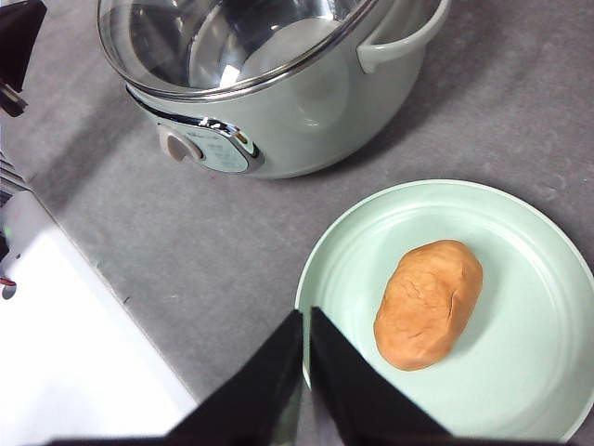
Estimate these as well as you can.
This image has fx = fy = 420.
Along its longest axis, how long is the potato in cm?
9.2 centimetres
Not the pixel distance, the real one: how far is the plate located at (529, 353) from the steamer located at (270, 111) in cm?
23.3 centimetres
